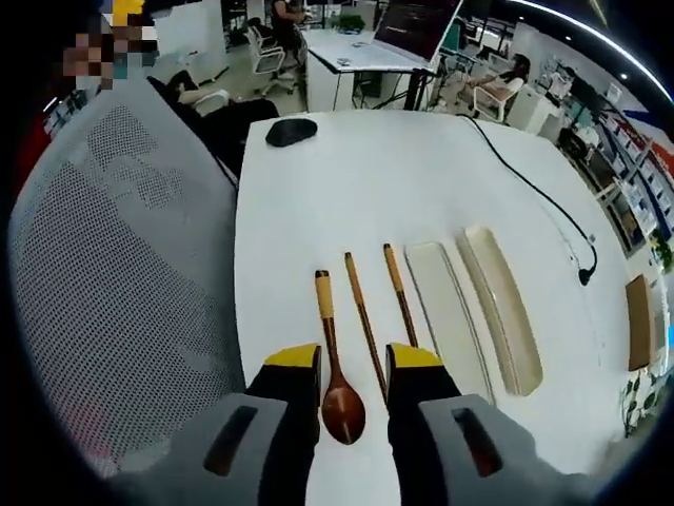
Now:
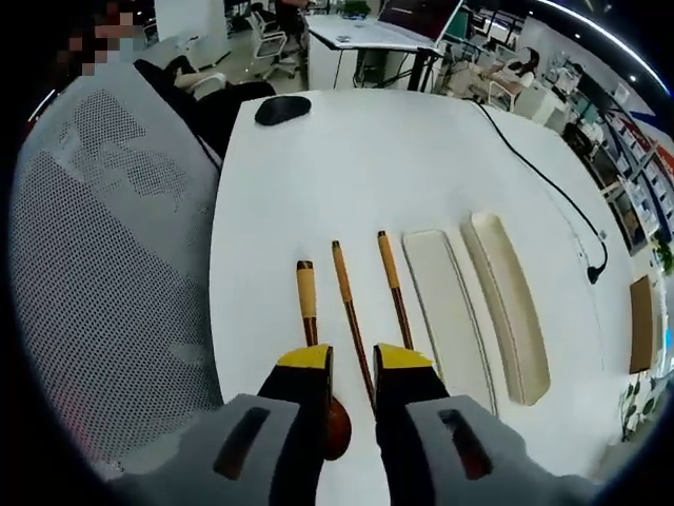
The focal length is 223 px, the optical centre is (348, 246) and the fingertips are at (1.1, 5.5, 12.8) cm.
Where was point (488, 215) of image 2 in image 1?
[480, 229]
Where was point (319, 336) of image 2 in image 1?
[336, 336]
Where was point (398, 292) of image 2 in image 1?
[403, 295]
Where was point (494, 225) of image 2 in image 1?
[486, 239]
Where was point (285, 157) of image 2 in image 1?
[297, 178]
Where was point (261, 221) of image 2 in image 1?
[279, 236]
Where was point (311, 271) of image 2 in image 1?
[327, 279]
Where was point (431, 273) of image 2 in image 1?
[431, 280]
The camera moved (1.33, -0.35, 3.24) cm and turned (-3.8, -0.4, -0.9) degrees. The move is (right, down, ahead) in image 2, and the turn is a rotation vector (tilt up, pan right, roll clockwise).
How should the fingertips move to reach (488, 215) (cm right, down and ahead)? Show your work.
In image 1: (480, 229)
Lens distortion: too large to triangulate
Depth ≈ 23.6 cm
Right of the camera ≈ 17.3 cm
Down from the camera ≈ -3.8 cm
From the fingertips = (right, down, depth) - fingertips = (17.3, -3.8, 23.6) - (1.1, 5.5, 12.8) = (16.2, -9.3, 10.8) cm
Is that point where the fingertips would close? no
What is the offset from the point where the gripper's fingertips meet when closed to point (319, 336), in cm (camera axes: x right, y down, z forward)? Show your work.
In image 1: (336, 336)
Lens distortion: small
Corrected for the turn = (336, 336) rotated by (3.8, 0.4, 0.9) degrees = (337, 319)
Parallax in x = 337 - 319 = 18 px
Pixels from centre = 337 - 348 = -11 px
Depth = (focal length * move right - pixels from centre * move ahead) / parallax = (223 * 1.33 - (-11) * 3.24) / 18 = (296.59 - (-35.64)) / 18 = 332.23 / 18 = 18.5 cm
Right of the camera ≈ -2.6 cm
Down from the camera ≈ 8.0 cm
From the fingertips = (right, down, depth) - fingertips = (-2.6, 8.0, 18.5) - (1.1, 5.5, 12.8) = (-3.7, 2.5, 5.7) cm
Is that point where the fingertips would close? no
